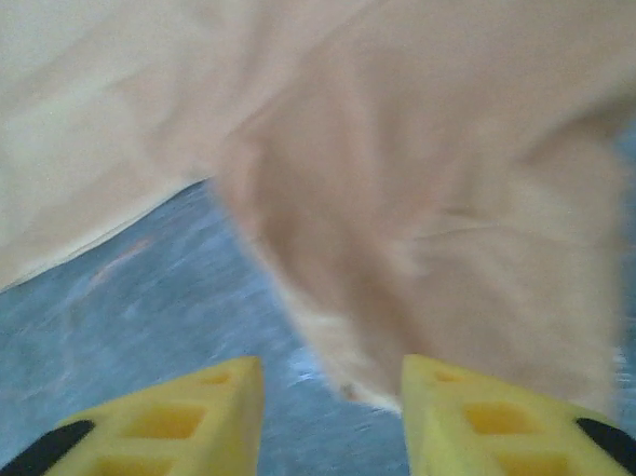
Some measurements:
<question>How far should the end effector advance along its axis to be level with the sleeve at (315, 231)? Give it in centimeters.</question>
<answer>Approx. 7.6cm.</answer>
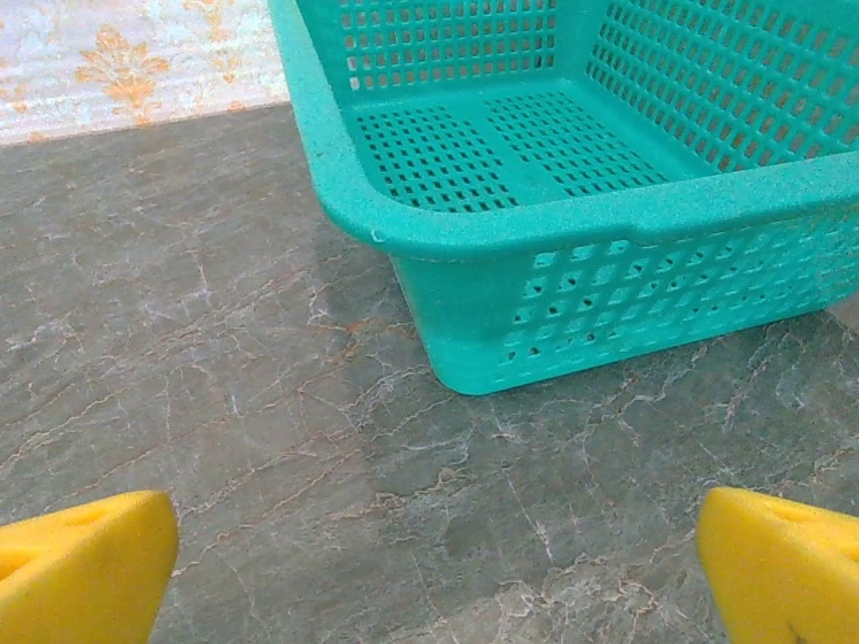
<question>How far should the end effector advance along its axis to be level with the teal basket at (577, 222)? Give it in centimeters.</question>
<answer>Approx. 3.9cm.</answer>
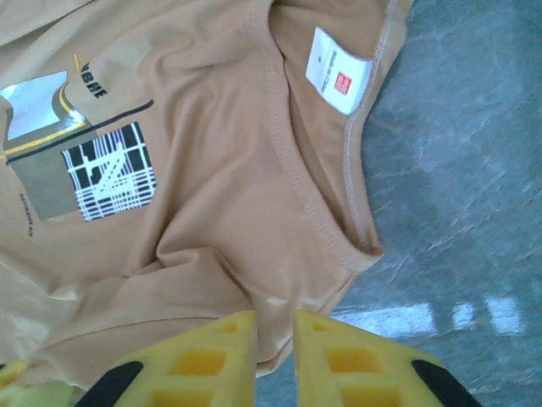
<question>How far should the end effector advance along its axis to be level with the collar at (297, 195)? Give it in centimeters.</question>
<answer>Approx. 10.7cm.</answer>
